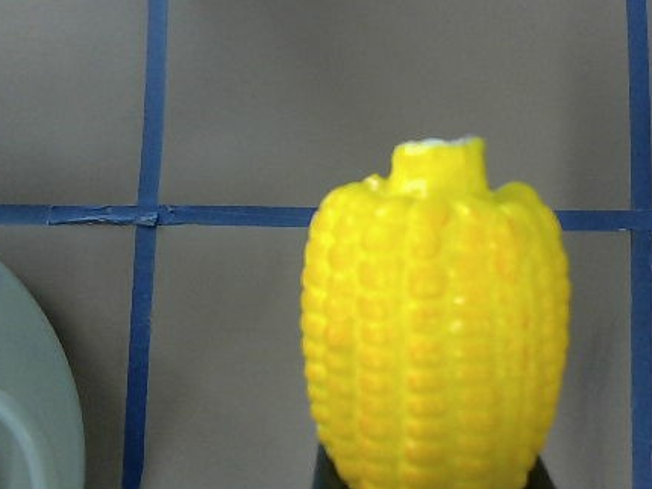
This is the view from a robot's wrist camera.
The estimated depth of point (551, 353) from the camera is 131mm.
The distance separating point (56, 182) and point (308, 438) is roughly 177mm.
Measured from the camera, point (583, 100) is 333mm away.
In the comparison between point (482, 273) and point (308, 438), the closer to the camera is point (482, 273).
Of point (56, 182) and point (404, 285), the shallower in depth is point (404, 285).
